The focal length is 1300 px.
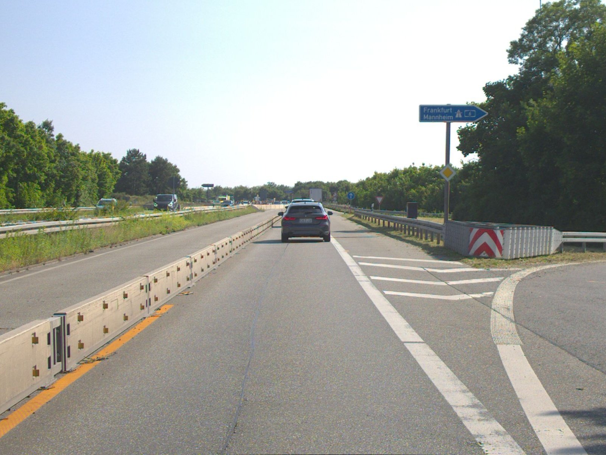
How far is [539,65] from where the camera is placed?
2727 inches

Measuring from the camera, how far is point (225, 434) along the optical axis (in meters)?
8.57

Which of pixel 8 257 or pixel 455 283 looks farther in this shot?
pixel 8 257

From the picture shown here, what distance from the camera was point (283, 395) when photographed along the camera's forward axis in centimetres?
1035

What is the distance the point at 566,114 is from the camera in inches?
2307

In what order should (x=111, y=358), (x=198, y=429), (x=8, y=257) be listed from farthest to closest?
(x=8, y=257) > (x=111, y=358) > (x=198, y=429)

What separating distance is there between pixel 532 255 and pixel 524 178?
32.8 meters

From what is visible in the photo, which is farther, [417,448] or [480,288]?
[480,288]

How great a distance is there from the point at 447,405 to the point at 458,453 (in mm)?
1832

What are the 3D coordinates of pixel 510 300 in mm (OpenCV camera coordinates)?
(3235, 1131, 20186)

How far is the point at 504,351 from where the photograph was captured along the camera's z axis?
13426 millimetres

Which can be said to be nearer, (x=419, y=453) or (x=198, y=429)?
(x=419, y=453)

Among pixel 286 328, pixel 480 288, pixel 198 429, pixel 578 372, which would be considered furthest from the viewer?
pixel 480 288

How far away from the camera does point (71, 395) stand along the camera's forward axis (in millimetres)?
10396

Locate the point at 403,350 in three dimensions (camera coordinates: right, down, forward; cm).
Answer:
(105, 127, 1356)

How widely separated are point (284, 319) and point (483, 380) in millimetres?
5851

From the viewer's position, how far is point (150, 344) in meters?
14.2

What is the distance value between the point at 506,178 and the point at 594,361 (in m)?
54.3

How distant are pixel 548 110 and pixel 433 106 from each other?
9.68 metres

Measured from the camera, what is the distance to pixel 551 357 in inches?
514

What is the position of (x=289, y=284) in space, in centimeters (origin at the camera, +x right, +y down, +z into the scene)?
(-25, 103, 2379)

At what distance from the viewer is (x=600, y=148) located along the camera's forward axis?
199 feet

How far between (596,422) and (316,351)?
460 centimetres
